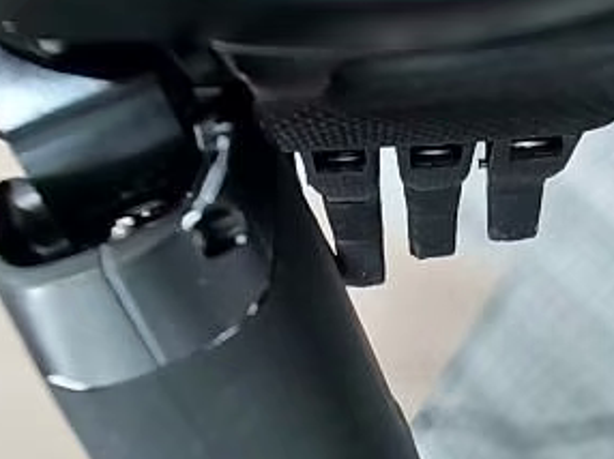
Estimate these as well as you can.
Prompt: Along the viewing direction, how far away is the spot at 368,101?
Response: around 0.066 m

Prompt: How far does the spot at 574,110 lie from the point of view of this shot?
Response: around 0.068 m

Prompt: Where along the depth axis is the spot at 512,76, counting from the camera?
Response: around 0.061 m

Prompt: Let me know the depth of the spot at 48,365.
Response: around 0.061 m

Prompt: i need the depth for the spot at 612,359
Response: around 0.617 m

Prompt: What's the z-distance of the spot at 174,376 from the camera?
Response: around 0.060 m

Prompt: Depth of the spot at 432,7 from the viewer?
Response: around 0.051 m

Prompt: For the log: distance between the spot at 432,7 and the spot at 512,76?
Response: around 0.014 m

